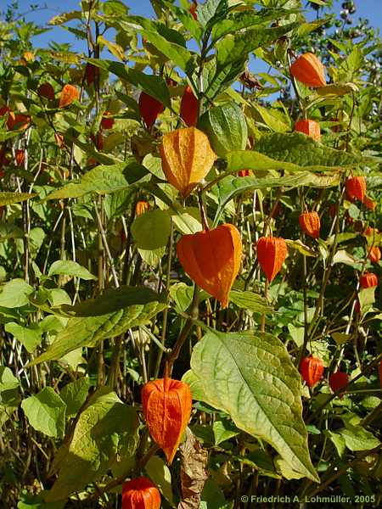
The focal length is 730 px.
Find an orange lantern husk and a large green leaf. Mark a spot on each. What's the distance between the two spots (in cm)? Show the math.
Orange lantern husk: pixel (166, 412), depth ≈ 46.1 cm
Large green leaf: pixel (255, 390), depth ≈ 43.1 cm
Offset across the image ≈ 5.7 cm
Depth offset = 46.1 − 43.1 = 3.0 cm
Total distance = √(offset across the image² + depth offset²) = √(5.7² + 3.0²) = 6.4 cm
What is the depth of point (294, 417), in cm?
41.8
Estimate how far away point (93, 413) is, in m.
0.534
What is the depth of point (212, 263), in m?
0.431
